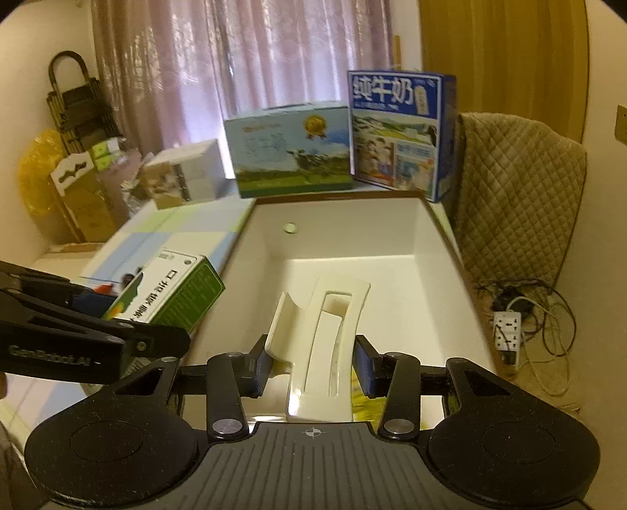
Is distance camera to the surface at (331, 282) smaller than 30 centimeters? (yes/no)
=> Yes.
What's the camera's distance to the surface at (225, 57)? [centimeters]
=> 119.3 centimeters.
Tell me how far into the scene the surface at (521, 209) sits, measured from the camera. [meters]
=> 0.616 meters.
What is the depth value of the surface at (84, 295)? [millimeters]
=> 162 millimeters.
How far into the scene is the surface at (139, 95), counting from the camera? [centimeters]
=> 137.8 centimeters.
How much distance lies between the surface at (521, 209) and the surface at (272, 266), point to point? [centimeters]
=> 64.8 centimeters.
